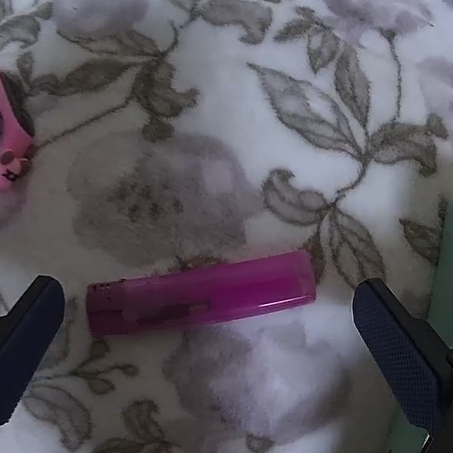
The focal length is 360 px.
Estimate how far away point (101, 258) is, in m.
0.13
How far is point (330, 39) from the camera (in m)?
0.16
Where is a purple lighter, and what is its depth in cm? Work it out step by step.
Location: (272, 284)
Edges: (196, 269), (205, 324)
Apparent span = √((205 - 196)² + (324 - 269)²) = 56 px
True span ≈ 1.9 cm
Distance from the camera = focal length · true span / apparent span = 360 · 1.9 / 56 = 12.2 cm
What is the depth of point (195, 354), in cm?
11.6
